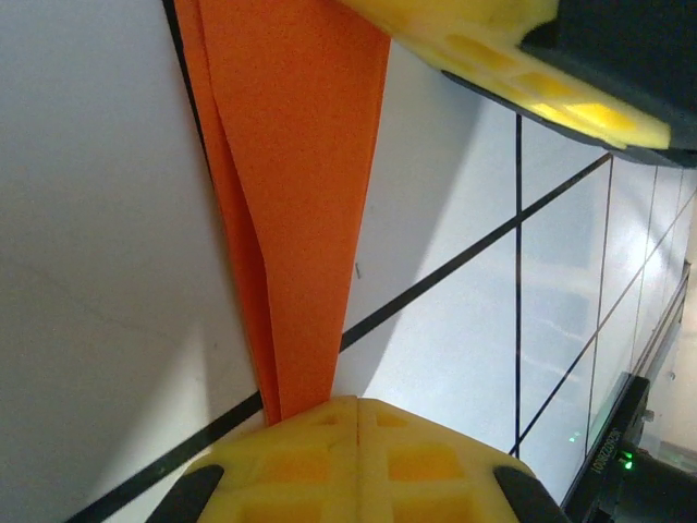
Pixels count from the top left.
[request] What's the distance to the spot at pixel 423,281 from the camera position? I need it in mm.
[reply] It's about 109mm away.
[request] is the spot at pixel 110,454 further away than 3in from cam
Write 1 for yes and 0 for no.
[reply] 0
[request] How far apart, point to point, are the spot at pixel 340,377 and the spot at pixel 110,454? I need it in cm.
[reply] They're about 4.6cm apart.
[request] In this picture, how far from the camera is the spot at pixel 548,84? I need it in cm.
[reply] It's about 6.0cm away.
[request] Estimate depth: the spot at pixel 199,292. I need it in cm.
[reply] 6.6cm from the camera.
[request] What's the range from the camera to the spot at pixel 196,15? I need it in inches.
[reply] Looks like 2.3in.
